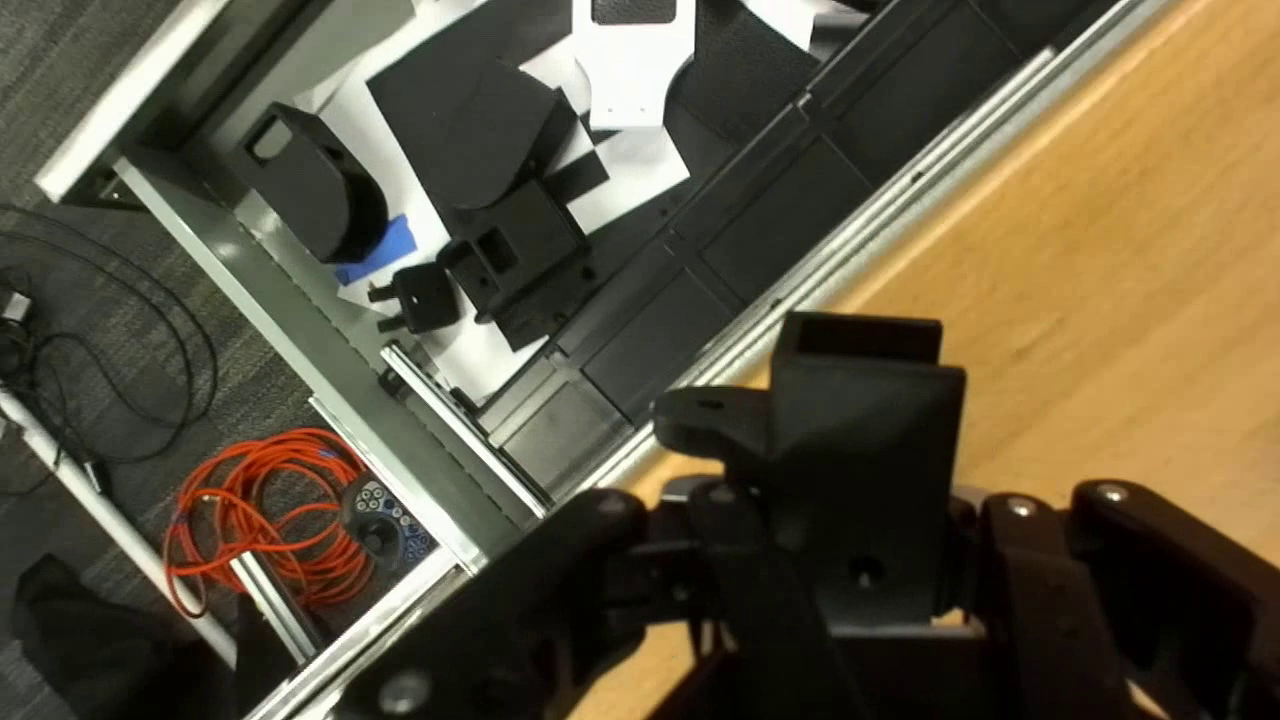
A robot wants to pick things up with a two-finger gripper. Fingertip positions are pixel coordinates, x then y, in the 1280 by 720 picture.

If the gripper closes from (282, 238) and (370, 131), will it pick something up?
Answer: Yes

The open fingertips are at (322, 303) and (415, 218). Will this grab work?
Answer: No

